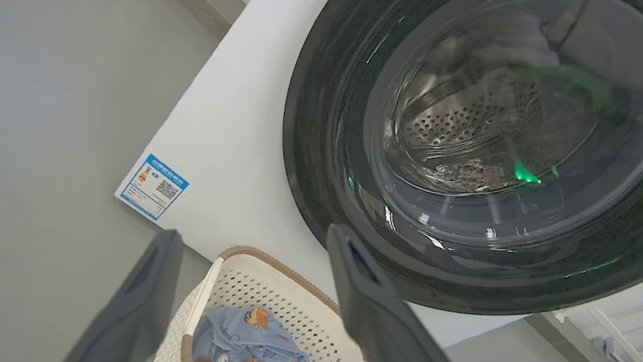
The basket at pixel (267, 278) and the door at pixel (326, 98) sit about 28.3cm from each other.
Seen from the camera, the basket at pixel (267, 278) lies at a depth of 52.6cm.
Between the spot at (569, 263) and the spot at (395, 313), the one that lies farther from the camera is the spot at (569, 263).
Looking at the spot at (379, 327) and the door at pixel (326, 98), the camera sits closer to the spot at (379, 327).
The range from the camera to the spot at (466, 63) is 41.1cm.
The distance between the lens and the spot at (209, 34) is 96.6cm.
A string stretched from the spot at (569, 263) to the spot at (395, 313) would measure 47.5cm.
